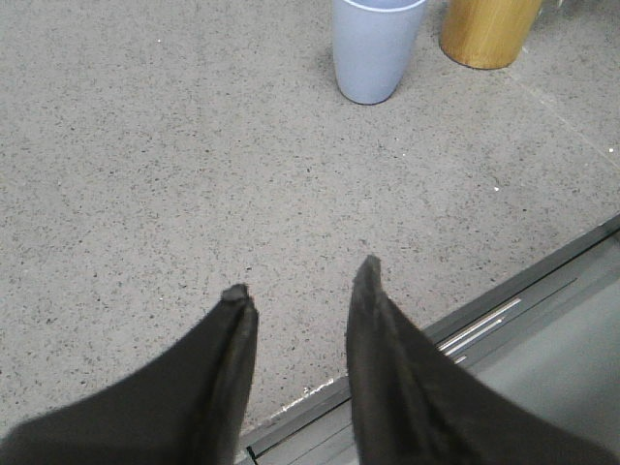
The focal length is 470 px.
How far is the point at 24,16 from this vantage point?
514 millimetres

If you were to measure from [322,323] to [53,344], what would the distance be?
0.583ft

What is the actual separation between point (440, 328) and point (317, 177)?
153 mm

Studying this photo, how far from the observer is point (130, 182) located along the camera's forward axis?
392 mm

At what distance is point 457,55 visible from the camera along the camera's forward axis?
0.477 meters

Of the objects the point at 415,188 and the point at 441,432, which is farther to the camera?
the point at 415,188

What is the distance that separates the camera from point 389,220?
37.5 centimetres

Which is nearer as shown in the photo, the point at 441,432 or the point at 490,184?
the point at 441,432

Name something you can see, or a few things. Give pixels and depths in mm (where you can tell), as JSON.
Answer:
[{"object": "metal rail", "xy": [503, 311]}, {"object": "bamboo holder", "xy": [484, 34], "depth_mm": 446}]

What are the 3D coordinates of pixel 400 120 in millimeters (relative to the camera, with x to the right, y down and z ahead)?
(82, -83, 436)

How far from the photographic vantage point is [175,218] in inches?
14.68

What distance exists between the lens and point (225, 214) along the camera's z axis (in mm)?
375

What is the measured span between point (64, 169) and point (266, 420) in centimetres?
26.4

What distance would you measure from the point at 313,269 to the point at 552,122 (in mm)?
266

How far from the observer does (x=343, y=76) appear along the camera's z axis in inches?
16.83

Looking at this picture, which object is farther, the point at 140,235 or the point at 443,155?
the point at 443,155

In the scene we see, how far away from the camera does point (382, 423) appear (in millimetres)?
90

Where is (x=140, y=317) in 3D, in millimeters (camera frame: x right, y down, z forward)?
(-116, 73, 327)
